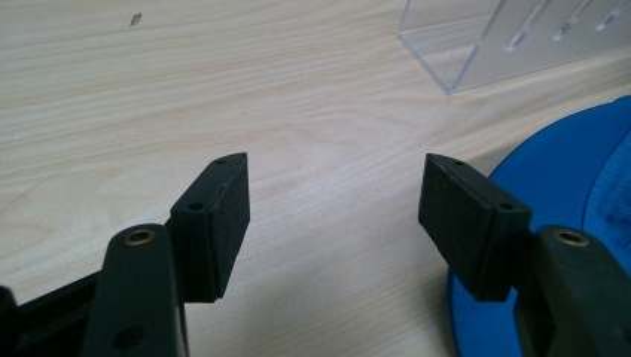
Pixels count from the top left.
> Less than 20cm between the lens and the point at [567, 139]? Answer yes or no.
yes
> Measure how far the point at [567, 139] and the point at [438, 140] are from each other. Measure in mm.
~62mm
